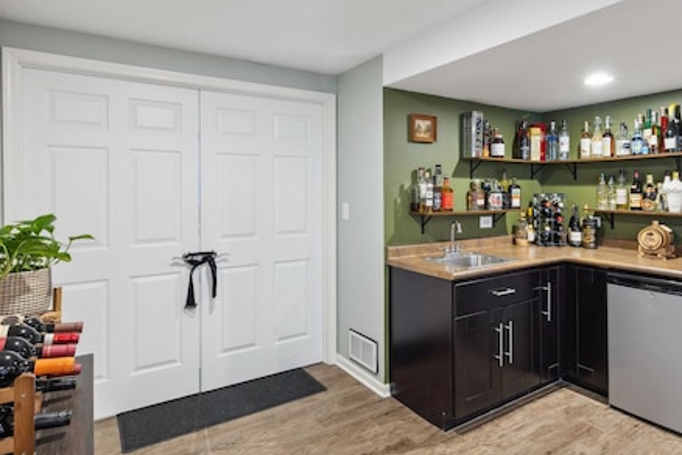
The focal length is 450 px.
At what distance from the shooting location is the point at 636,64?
7.38 feet

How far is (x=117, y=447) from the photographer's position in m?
2.58

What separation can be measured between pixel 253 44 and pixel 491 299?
2113mm

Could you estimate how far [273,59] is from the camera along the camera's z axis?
119 inches

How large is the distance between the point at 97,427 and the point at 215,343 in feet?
2.49

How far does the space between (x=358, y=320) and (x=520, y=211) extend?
1.68 metres

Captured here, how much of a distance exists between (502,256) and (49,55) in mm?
3012

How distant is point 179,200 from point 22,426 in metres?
2.21

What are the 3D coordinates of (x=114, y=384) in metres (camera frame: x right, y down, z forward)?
(-1.34, 0.92, 2.91)

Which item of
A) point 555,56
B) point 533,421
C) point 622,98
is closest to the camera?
point 555,56

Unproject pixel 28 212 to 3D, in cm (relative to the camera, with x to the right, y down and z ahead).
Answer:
(-169, -9, 262)

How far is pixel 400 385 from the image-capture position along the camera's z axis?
2.94 m

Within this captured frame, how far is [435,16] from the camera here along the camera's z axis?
2.21 metres

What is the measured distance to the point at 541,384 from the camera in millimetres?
2920

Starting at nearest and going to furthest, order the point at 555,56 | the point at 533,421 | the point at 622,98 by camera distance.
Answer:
1. the point at 555,56
2. the point at 533,421
3. the point at 622,98

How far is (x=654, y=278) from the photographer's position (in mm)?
2410

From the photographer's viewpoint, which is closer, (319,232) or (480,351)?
(480,351)

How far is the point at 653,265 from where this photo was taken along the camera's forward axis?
8.18 ft

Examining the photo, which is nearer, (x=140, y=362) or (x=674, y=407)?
(x=674, y=407)

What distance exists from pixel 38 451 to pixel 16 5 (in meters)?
2.22

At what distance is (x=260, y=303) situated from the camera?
3.33 metres

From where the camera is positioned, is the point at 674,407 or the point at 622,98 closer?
the point at 674,407

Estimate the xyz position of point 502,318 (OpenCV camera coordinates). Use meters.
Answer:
(0.99, 0.55, 2.68)
